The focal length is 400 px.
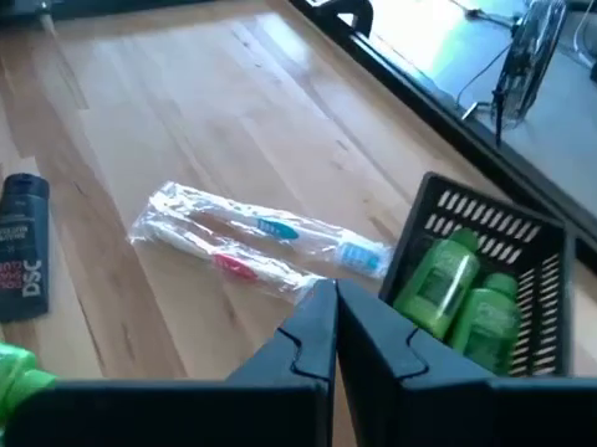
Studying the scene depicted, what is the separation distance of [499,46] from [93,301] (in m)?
2.811

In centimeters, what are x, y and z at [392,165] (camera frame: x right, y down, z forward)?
(9.0, -5.6, 38.6)

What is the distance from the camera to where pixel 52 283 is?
269 mm

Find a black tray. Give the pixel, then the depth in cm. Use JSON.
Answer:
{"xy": [480, 286], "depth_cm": 29.2}

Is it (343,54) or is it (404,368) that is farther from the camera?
(343,54)

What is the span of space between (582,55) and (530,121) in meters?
0.991

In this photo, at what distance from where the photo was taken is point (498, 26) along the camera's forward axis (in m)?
2.612

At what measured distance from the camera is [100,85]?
0.405 m

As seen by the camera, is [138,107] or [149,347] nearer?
[149,347]

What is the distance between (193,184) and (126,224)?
0.064m

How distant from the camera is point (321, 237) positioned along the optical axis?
0.307 meters

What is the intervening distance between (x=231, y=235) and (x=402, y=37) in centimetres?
242.5

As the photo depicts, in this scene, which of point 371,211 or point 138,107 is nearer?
point 371,211

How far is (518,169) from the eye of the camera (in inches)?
15.07

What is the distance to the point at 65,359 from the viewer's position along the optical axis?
0.240 m

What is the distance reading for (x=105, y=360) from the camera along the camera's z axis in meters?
0.243

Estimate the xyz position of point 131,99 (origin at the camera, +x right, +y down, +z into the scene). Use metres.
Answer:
(-0.165, -0.122, 0.397)

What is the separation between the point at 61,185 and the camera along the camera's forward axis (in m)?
0.321
